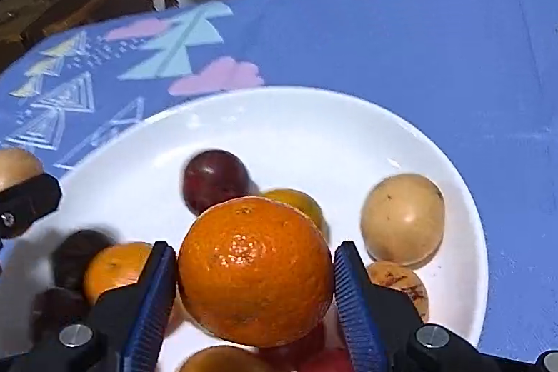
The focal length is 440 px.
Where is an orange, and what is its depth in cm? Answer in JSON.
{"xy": [255, 269], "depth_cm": 10.6}
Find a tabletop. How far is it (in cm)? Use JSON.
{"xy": [541, 53], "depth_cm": 28.8}
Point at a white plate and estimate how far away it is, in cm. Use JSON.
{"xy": [275, 119], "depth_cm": 28.1}
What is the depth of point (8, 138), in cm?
41.5
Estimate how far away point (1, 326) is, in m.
0.195
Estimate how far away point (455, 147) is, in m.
0.250
